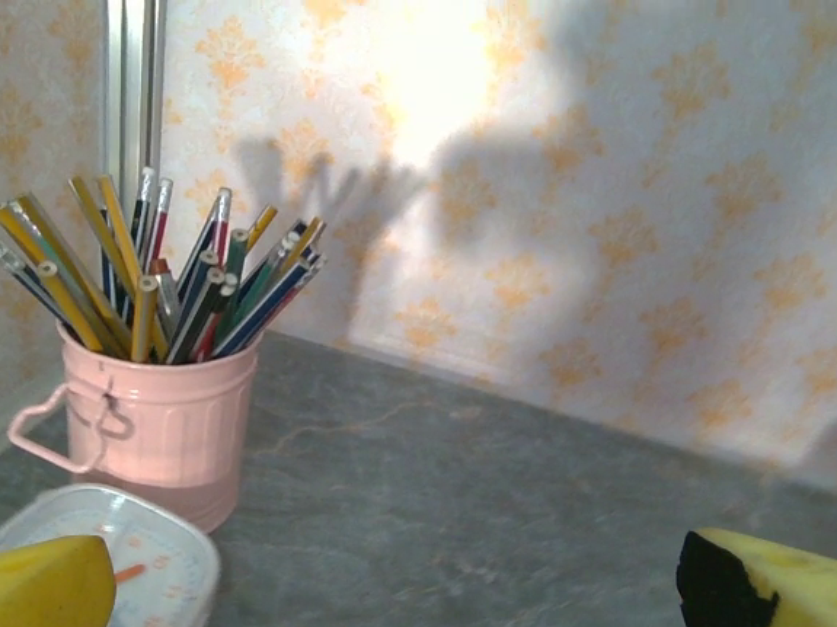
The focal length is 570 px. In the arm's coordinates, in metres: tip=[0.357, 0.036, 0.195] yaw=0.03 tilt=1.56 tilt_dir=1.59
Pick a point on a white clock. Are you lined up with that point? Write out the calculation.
White clock: pixel (165, 560)
Where the gripper would land if lowered vertically: below the picture
Error right in the picture: about -0.067 m
Error up in the picture: about 0.117 m
Picture right, in the arm's axes = (cos(yaw), sin(yaw)) = (cos(0.03), sin(0.03)) = (1.000, 0.030)
Picture up, in the arm's axes = (-sin(yaw), cos(yaw)) = (-0.030, 1.000)
Move = error right * picture right + error up * picture up = -0.067 * (1.000, 0.030) + 0.117 * (-0.030, 1.000) = (-0.071, 0.115) m
New position = tip + move = (0.357, 0.036) + (-0.071, 0.115) = (0.286, 0.151) m
Length of the move = sqrt((-0.071)^2 + 0.115^2) = 0.135 m
Lined up (within 0.02 m)? 0.135 >= 0.02, so no
